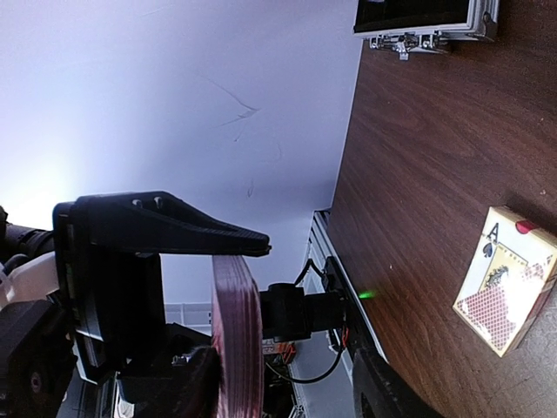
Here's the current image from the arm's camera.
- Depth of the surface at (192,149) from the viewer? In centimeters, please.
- I'd say 49.3 cm.
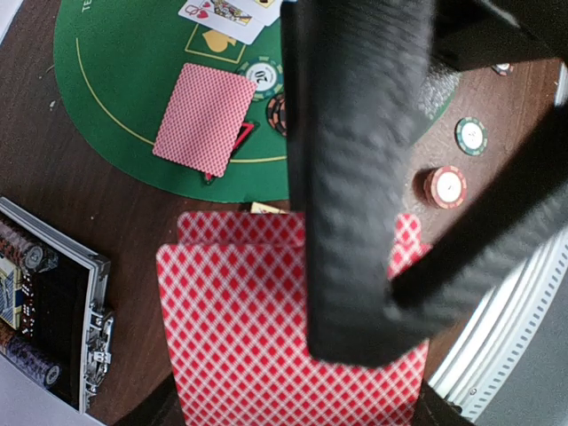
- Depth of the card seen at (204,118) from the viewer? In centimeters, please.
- I'd say 23.9 cm.
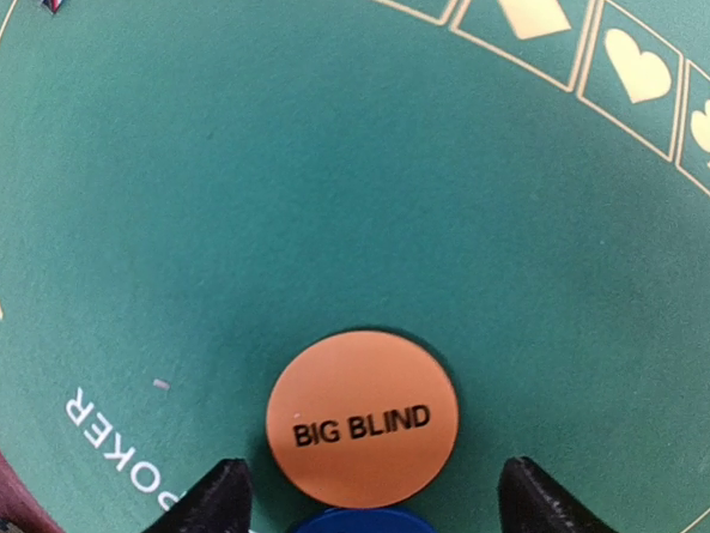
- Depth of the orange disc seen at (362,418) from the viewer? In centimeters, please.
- I'd say 9.8 cm.
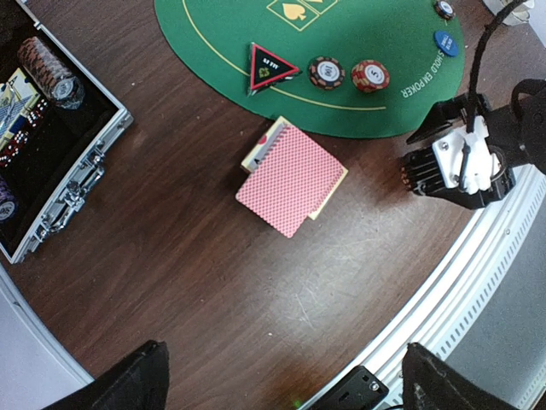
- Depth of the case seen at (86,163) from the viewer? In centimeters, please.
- I'd say 22.9 cm.
